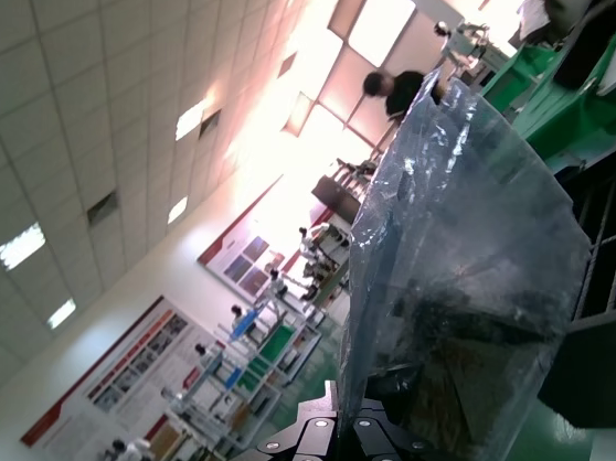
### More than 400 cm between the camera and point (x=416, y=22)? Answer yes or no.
yes

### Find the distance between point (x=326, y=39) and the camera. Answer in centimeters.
about 834.1 cm

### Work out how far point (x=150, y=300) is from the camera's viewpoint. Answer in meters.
about 7.836 m

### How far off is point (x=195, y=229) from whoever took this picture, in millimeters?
about 8579 mm

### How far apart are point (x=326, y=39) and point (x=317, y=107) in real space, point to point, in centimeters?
about 146.0 cm

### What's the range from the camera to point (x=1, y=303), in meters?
about 5.424 m

